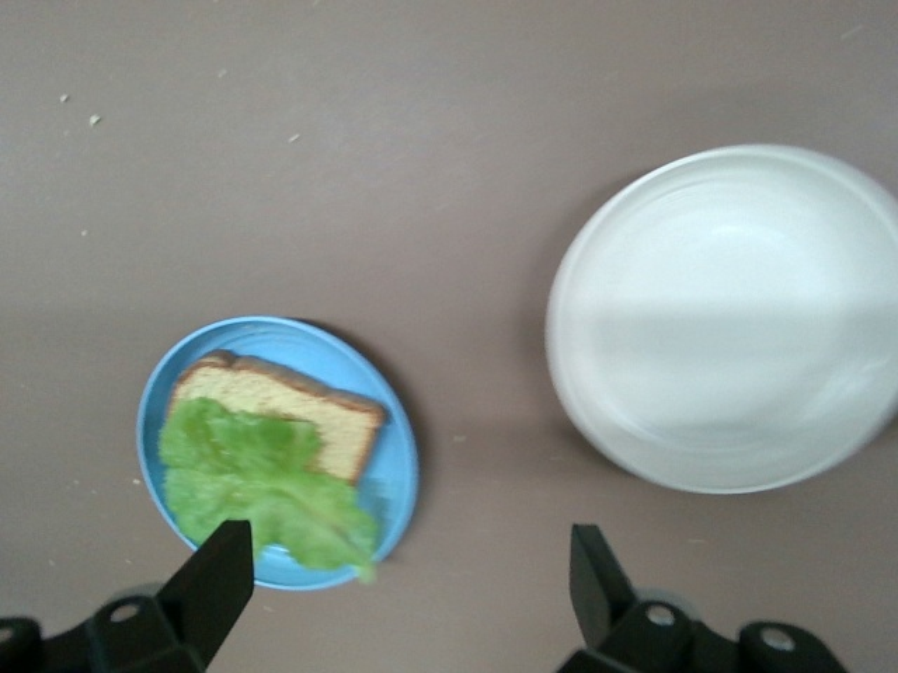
1. I want a half-size crop that includes the bread seen at [303, 407]. Which half do I discard, left or right?
right
2. After mirroring the image left-to-right, on which side of the gripper, left or right, would the lettuce seen at [254, 483] sit?
right
3. Which gripper side, right or left, should face the lettuce seen at [254, 483] for a sideways push, as the camera sees it?
left
